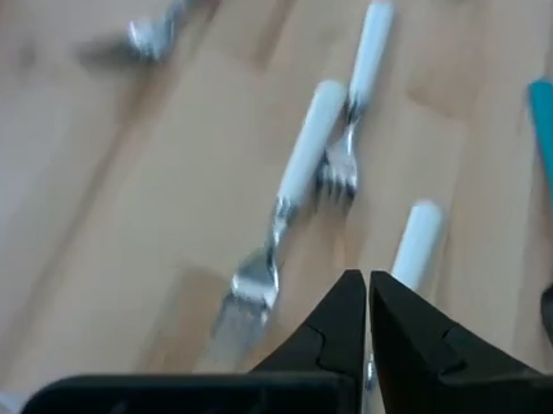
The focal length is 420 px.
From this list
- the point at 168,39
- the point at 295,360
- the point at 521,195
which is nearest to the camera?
the point at 295,360

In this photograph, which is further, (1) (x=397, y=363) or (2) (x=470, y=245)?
(2) (x=470, y=245)

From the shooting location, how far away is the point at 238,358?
199 mm

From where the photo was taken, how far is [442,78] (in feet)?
0.88

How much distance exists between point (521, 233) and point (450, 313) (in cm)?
6.8

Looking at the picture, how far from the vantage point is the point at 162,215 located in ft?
0.74

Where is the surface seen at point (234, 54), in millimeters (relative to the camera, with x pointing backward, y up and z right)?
(-265, 95, -25)

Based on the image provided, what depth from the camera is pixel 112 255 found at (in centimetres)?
21.6

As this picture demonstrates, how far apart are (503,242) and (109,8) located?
27.9 centimetres

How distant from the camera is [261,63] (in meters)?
0.26

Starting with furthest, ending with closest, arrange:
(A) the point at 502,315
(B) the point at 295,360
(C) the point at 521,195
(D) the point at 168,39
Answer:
(D) the point at 168,39 > (C) the point at 521,195 > (A) the point at 502,315 > (B) the point at 295,360

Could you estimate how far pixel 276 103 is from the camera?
0.832 ft

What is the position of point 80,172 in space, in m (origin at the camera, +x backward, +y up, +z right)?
(-0.232, 0.018, -0.102)

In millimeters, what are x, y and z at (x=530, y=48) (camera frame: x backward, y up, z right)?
(-282, 116, 184)

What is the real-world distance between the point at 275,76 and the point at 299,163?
64mm

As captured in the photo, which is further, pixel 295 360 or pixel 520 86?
pixel 520 86

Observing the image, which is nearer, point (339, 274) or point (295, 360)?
point (295, 360)

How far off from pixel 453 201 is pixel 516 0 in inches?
7.33

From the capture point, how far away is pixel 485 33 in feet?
0.93

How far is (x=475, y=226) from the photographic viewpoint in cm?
22.9

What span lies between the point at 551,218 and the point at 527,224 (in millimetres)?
17

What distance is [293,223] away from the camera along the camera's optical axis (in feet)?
0.74

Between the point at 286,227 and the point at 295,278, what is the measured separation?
0.091ft
